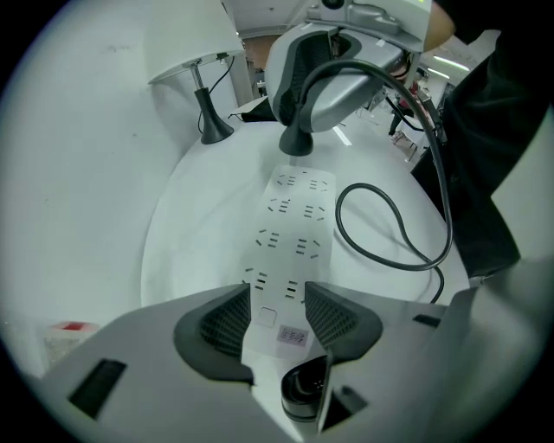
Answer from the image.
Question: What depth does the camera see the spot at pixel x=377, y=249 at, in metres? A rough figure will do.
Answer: I'd say 0.15 metres.

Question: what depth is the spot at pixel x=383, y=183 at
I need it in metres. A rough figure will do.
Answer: Its depth is about 0.20 metres.

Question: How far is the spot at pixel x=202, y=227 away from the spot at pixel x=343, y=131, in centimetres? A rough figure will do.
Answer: Around 41 centimetres.

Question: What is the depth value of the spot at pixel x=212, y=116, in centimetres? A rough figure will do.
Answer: Maybe 25 centimetres.

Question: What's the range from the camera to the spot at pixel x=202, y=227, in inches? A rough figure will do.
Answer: The camera is 7 inches from the spot at pixel x=202, y=227.

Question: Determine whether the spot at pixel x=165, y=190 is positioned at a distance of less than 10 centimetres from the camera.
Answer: Nope

